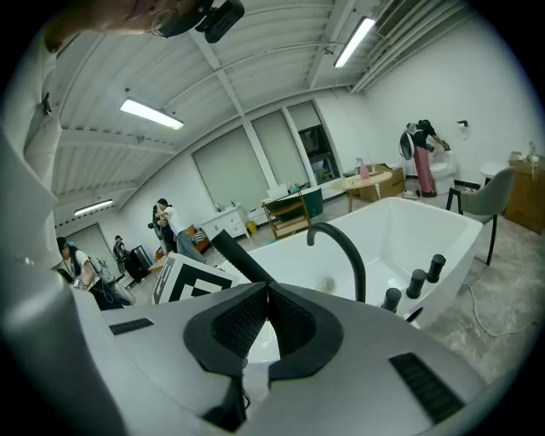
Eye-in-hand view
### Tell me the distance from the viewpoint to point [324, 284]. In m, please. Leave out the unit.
0.83

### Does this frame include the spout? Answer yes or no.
Yes.

